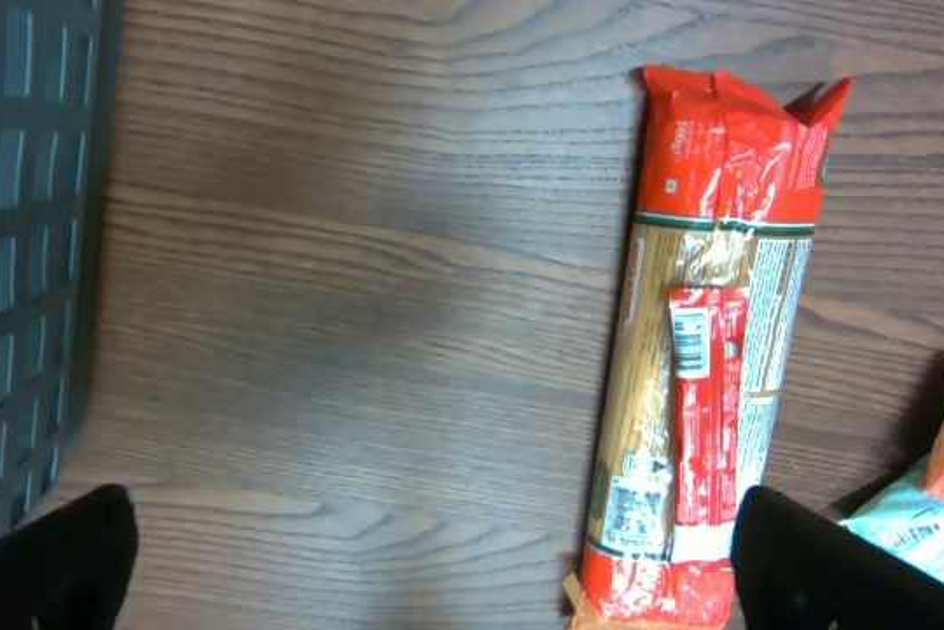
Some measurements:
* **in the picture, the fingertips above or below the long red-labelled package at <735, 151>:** below
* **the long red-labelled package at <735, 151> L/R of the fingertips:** right
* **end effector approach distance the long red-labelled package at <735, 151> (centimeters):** 18
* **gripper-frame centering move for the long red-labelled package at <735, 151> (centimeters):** right by 14; up by 3
